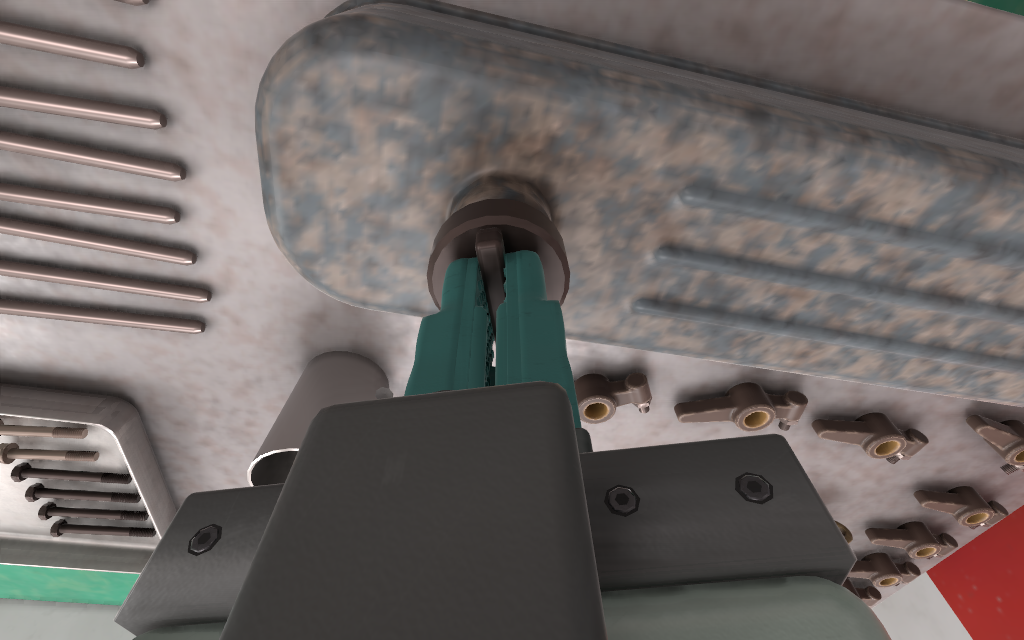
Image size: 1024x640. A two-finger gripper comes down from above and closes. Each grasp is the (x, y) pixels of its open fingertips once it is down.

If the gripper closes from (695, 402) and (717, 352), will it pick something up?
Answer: No

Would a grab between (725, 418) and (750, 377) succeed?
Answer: Yes

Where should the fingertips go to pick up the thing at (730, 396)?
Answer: [[721, 423], [762, 371]]

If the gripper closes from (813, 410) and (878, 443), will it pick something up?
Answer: Yes

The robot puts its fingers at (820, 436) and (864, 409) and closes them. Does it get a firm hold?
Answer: Yes

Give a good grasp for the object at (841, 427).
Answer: [[856, 448], [863, 407]]

